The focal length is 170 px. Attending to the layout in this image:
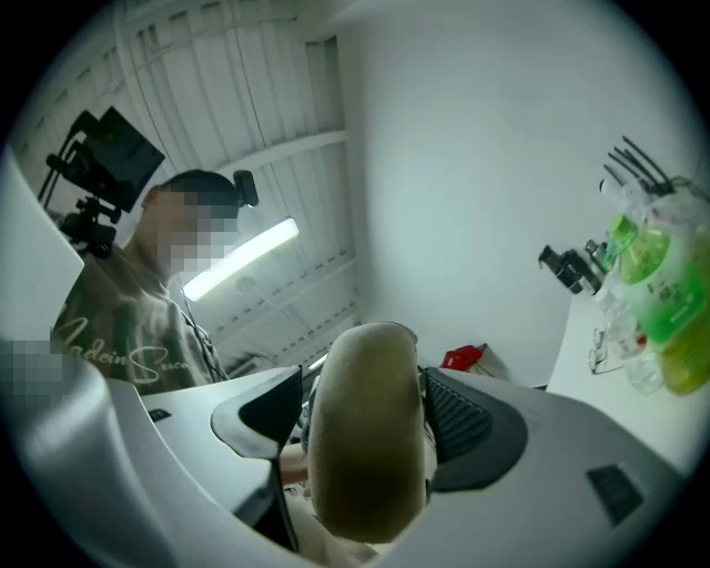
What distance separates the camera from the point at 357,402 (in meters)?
0.068

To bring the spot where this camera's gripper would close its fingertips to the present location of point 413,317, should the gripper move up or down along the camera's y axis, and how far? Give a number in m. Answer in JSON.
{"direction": "down", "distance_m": 0.344}

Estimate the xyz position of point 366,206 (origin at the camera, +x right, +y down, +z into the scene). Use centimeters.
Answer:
(8.2, -87.0, 168.1)

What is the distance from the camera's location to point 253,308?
219.6 cm

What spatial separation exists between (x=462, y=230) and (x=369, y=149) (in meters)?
0.983

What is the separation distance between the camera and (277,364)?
3383 millimetres

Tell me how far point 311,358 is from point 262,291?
3.397m

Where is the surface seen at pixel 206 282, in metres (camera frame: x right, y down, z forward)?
(-1.304, -0.053, 1.147)

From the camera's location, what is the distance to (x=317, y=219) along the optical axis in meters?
1.912

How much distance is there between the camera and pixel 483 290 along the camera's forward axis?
1.061m

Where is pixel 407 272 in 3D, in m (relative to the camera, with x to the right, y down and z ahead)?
(0.519, -0.171, 1.742)

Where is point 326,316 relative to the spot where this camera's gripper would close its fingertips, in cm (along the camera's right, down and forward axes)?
(-72.1, 58.7, 360.4)

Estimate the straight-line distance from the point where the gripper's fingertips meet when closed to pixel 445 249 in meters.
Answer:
1.304

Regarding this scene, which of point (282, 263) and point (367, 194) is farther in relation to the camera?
point (282, 263)

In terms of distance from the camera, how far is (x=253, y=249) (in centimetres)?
127.2

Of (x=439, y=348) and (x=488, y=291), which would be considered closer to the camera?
(x=488, y=291)

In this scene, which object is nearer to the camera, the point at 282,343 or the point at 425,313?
the point at 425,313

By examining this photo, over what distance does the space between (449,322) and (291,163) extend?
219.6cm

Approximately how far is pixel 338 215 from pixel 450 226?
1.463 metres

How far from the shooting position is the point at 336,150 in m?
1.435

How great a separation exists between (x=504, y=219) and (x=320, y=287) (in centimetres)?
264.6

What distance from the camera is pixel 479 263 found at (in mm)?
984

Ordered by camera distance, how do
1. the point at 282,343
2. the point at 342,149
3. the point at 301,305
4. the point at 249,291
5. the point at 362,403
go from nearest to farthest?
the point at 362,403
the point at 342,149
the point at 249,291
the point at 301,305
the point at 282,343

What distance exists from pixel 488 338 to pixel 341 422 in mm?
1659

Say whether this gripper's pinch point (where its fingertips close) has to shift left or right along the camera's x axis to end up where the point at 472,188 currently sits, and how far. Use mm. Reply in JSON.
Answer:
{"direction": "right", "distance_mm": 642}

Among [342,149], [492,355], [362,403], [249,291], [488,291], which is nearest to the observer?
[362,403]

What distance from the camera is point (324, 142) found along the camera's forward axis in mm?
1188
